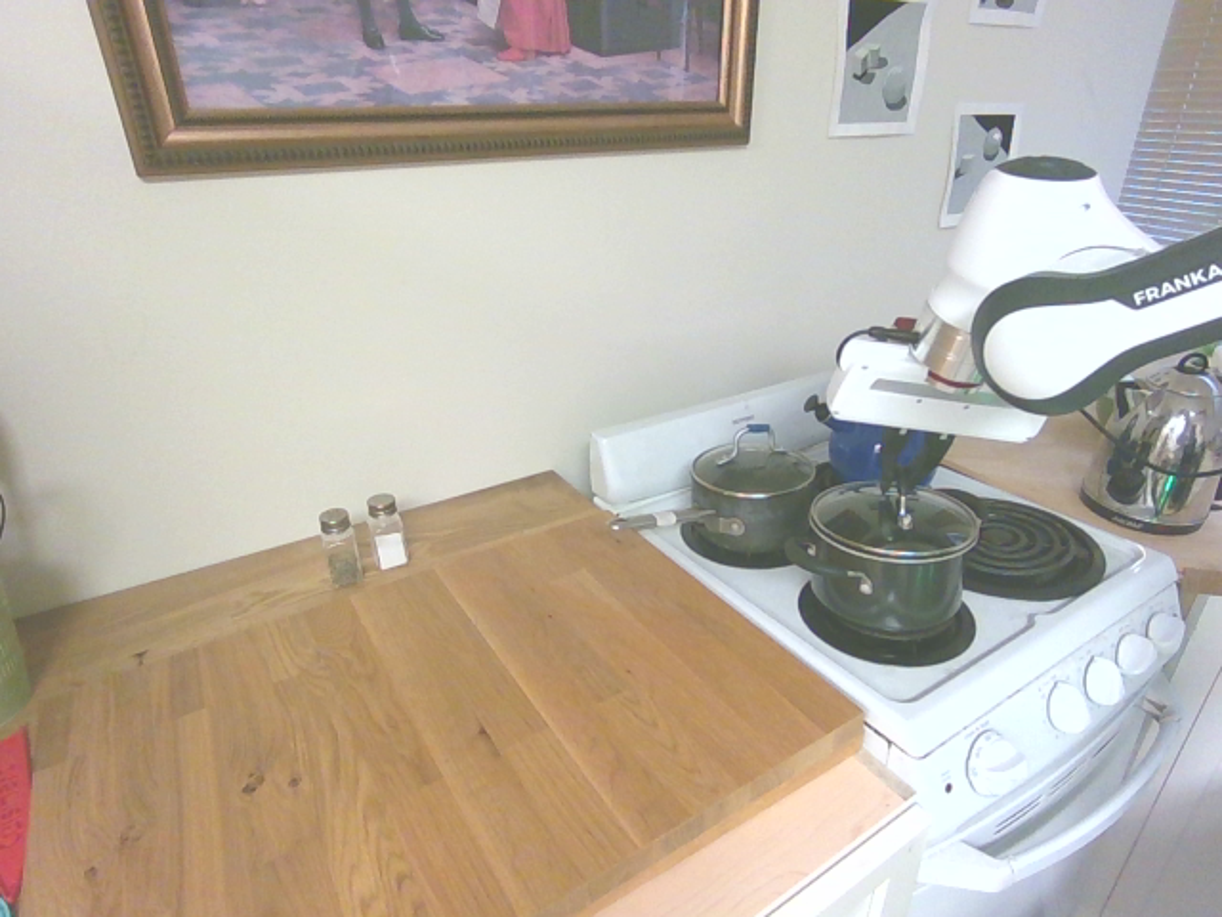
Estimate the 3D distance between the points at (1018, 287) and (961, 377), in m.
0.150
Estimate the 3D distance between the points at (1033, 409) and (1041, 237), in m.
0.137
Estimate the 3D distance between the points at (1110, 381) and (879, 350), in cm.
21.9
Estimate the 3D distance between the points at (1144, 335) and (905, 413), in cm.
25.7
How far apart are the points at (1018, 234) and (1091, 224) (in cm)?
4.6
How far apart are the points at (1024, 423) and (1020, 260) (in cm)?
18.7
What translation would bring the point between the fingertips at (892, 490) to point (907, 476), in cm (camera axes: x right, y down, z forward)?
0.5, -1.5, -2.9
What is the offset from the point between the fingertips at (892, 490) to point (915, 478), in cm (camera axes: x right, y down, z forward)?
1.3, -1.3, -2.9
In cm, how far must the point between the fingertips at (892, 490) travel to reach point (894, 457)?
5.7
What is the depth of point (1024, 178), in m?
0.555
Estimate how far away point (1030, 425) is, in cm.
70.6
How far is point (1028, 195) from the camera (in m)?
0.555
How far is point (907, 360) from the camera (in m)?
0.680
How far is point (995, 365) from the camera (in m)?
0.526
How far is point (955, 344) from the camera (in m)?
0.637
